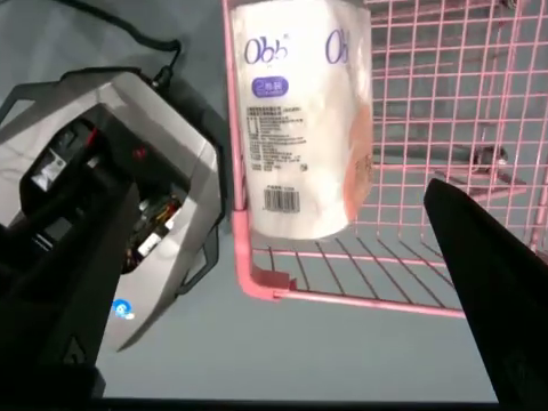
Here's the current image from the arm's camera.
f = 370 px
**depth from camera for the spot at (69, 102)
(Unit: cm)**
Depth: 75.1cm.

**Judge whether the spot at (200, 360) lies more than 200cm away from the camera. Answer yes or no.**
no

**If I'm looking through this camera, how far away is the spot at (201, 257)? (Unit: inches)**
Depth: 36.2in.

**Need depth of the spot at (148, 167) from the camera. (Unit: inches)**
About 31.5in.

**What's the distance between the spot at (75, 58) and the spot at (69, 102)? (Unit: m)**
Somewhere around 0.236m.

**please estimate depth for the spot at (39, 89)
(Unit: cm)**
Maybe 78.1cm.

